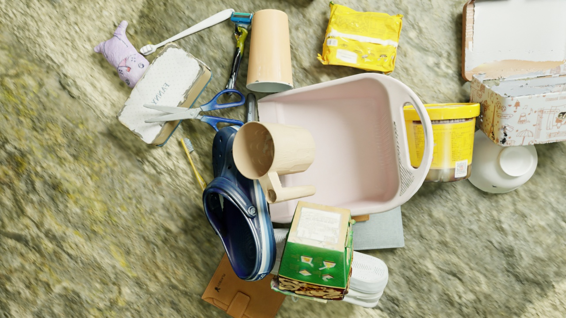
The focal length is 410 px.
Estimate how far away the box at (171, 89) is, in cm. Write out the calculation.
Opposite edges: (192, 55), (135, 134)
Actual size across the line of sight ~ 16.8 cm
Size in pixels = sqrt((192 - 135)**2 + (134 - 55)**2) = 97 px
Distance = focal length * actual size / size in pixels = 410 * 16.8 / 97 = 71.0 cm
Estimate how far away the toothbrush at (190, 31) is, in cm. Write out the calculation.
Opposite edges: (140, 52), (234, 10)
Actual size across the line of sight ~ 17.9 cm
Size in pixels = sqrt((234 - 140)**2 + (52 - 10)**2) = 103 px
Distance = focal length * actual size / size in pixels = 410 * 17.9 / 103 = 71.3 cm
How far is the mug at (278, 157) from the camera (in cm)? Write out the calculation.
Opposite edges: (233, 157), (315, 157)
Actual size across the line of sight ~ 12.3 cm
Size in pixels = 315 - 233 = 82 px
Distance = focal length * actual size / size in pixels = 410 * 12.3 / 82 = 61.5 cm
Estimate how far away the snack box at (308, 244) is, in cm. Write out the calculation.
Opposite edges: (324, 205), (308, 297)
Actual size across the line of sight ~ 13.7 cm
Size in pixels = sqrt((324 - 308)**2 + (297 - 205)**2) = 93 px
Distance = focal length * actual size / size in pixels = 410 * 13.7 / 93 = 60.4 cm
